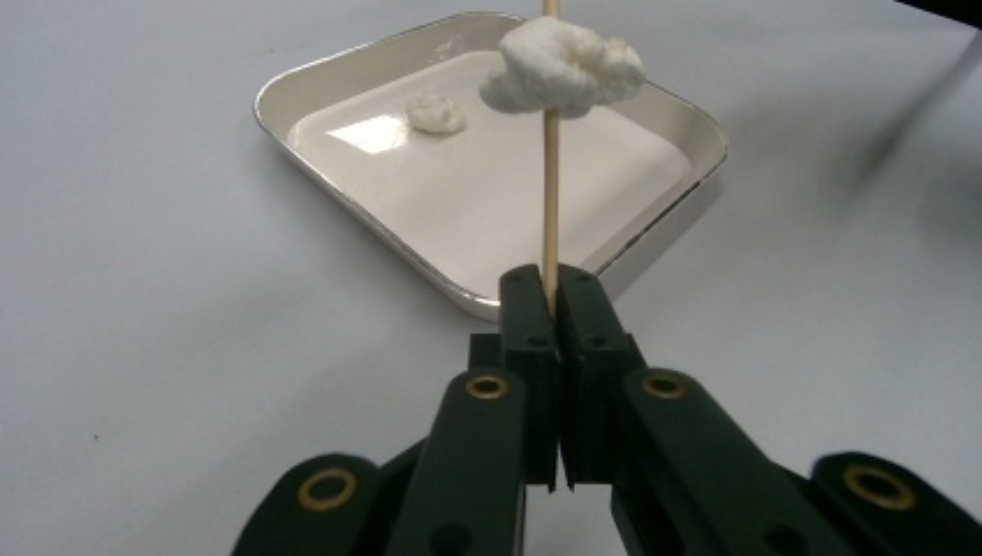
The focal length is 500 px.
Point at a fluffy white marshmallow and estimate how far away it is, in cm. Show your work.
Position in the image: (575, 72)
Opposite edges: (505, 63), (642, 73)
Span in the image = √((642 - 505)² + (73 - 63)²) = 137 px
Physical span ≈ 2.7 cm
Depth = focal length × physical span / span in the image = 500 × 2.7 / 137 = 9.9 cm
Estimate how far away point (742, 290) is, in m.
0.181
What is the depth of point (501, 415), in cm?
6.4
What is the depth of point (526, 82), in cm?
9.7
